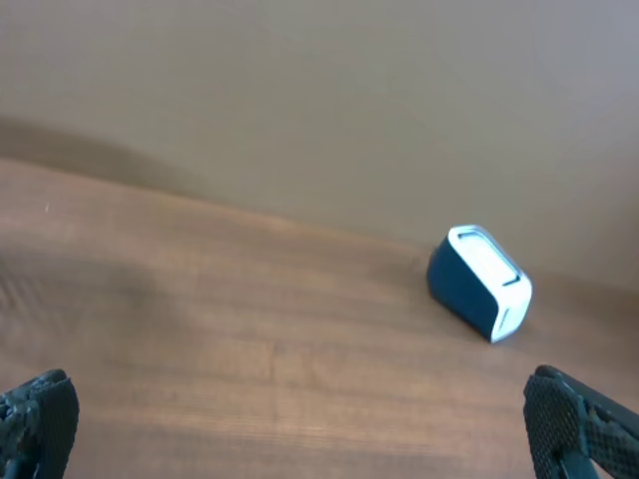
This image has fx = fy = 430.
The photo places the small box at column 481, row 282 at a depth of 49.9 centimeters.
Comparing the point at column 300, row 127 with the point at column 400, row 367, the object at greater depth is the point at column 300, row 127.
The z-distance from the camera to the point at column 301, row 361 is 38.4 centimeters.
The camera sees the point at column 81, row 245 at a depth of 43.5 centimeters.
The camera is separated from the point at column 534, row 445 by 9.0 centimeters.
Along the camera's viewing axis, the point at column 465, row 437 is 36.3 centimeters out.
